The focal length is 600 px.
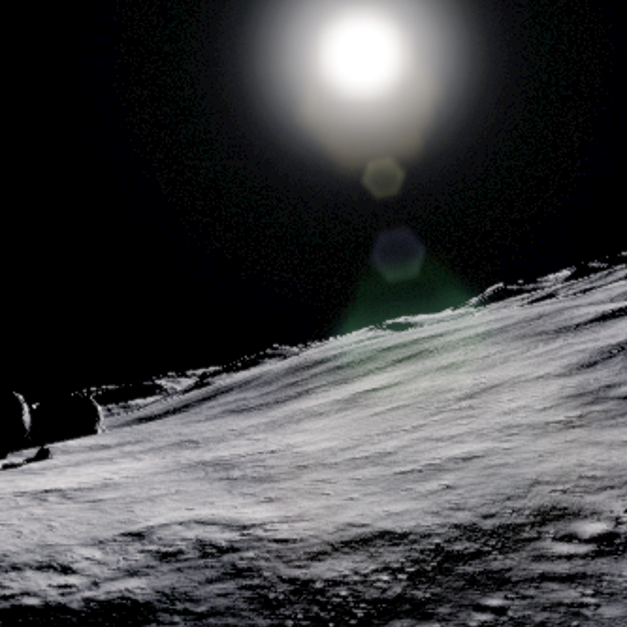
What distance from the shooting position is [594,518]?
18584 millimetres

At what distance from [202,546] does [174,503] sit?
724cm

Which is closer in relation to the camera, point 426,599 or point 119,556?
point 426,599

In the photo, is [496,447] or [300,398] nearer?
[496,447]

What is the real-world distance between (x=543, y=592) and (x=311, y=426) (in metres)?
37.2

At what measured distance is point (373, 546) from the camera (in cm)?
2145

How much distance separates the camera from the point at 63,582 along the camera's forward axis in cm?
2362

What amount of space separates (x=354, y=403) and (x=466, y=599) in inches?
1728

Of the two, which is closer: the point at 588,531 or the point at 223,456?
the point at 588,531

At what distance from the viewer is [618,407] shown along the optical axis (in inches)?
1158

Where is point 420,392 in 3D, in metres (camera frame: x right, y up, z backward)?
(9.89, -6.74, -54.69)

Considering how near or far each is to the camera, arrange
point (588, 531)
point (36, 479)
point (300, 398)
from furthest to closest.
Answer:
point (300, 398)
point (36, 479)
point (588, 531)

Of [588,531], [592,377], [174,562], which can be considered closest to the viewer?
[588,531]

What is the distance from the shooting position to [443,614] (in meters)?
16.2

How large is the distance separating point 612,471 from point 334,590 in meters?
10.6

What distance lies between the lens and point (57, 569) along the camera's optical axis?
81.6 feet

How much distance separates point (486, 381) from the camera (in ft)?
162

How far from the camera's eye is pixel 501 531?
19717 millimetres

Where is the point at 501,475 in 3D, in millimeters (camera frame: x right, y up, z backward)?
(7660, -6302, -24632)

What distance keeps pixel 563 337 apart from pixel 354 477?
128 ft

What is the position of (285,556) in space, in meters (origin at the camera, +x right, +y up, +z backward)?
(-0.72, -7.99, -22.41)

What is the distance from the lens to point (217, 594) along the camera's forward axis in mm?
20651

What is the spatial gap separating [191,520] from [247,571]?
7.08 meters
